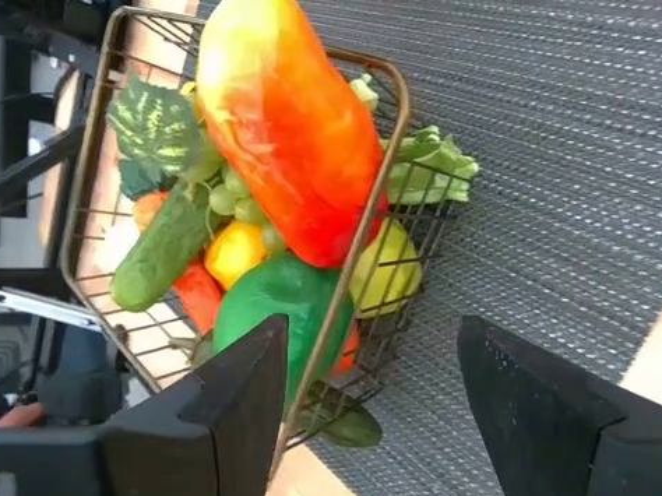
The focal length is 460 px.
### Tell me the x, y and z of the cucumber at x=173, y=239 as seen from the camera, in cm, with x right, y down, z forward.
-9.1, -0.9, 25.9

